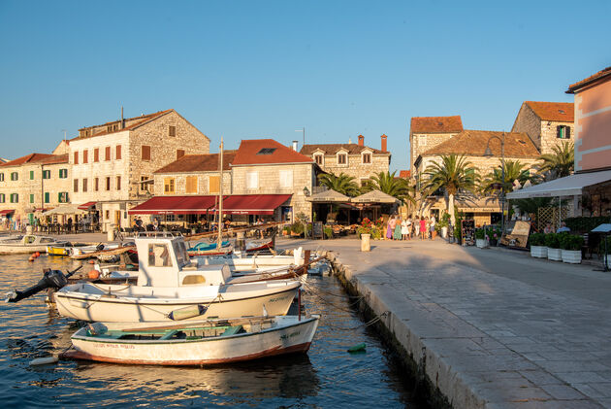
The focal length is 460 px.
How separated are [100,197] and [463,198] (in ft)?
107

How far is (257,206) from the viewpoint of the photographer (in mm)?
33594

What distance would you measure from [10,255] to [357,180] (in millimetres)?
29136

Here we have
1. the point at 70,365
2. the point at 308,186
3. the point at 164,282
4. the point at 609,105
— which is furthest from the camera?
the point at 308,186

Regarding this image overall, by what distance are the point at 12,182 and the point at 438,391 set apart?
59983 mm

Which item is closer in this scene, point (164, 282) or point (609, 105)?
point (164, 282)

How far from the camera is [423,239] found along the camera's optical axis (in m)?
30.0

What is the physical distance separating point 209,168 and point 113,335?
30.2 metres

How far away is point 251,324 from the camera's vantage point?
8.94m

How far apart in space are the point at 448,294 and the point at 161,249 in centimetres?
652

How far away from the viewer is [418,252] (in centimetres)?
2092

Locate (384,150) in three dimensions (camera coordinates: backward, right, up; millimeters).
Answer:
(-48438, 8250, 5668)

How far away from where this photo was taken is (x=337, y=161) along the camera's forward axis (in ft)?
151

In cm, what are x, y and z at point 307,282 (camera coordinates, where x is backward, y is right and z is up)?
(-1758, 9, -294)

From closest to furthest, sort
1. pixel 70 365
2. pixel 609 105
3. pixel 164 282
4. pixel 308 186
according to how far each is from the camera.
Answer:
pixel 70 365, pixel 164 282, pixel 609 105, pixel 308 186

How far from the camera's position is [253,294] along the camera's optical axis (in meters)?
9.87

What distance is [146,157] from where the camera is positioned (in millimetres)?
42219

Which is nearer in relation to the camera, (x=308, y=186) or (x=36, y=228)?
(x=308, y=186)

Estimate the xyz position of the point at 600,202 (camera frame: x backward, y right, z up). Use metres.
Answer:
(-19.02, 12.10, 0.08)

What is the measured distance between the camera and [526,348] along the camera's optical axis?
20.1 feet

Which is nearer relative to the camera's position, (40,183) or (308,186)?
(308,186)

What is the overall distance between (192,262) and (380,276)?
540cm

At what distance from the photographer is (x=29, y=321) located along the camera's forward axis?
1202 cm
